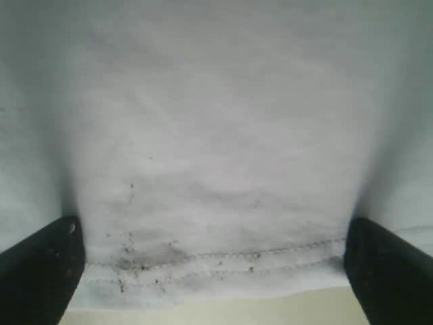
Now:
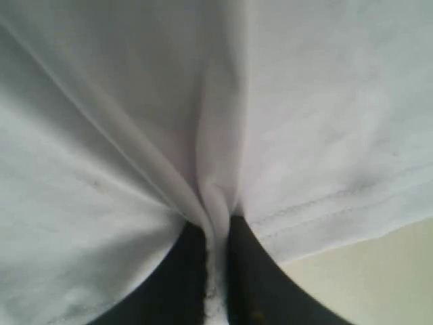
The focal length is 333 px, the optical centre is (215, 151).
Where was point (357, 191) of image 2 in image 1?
hidden
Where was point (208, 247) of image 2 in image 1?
on the gripper
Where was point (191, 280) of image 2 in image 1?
on the gripper
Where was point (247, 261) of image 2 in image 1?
on the gripper
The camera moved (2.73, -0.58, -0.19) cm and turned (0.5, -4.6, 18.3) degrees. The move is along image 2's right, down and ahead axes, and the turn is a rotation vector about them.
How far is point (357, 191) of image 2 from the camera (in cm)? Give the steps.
In image 1: hidden, so can't triangulate
Depth by eye ≈ 12.0 cm
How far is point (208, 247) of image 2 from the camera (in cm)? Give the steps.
In image 1: it moves with the camera, so can't triangulate
Depth by eye ≈ 9.6 cm
